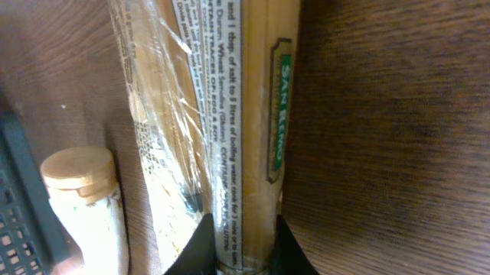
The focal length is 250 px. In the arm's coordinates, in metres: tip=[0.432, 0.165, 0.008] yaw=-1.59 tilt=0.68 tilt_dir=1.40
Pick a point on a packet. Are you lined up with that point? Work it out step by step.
Packet: pixel (230, 99)
Spot straight below the gripper: (270, 204)
Gap right in the picture ≈ 0.011 m (measured in the arm's xy plane; from this camera angle, the point appears left of the landing spot)
Gap up in the picture ≈ 0.053 m
Picture right, in the arm's axes = (cos(yaw), sin(yaw)) = (cos(-1.59), sin(-1.59)) = (-0.019, -1.000)
Picture up, in the arm's axes = (-sin(yaw), cos(yaw)) = (1.000, -0.019)
Move = gap right * picture right + gap up * picture up = 0.011 * (-0.019, -1.000) + 0.053 * (1.000, -0.019) = (0.053, -0.012) m
Target = tip + move = (0.432, 0.165) + (0.053, -0.012) = (0.485, 0.153) m
Distance to move = sqrt(0.053^2 + (-0.012)^2) = 0.054 m
Lined up (within 0.02 m)? 0.054 >= 0.02, so no
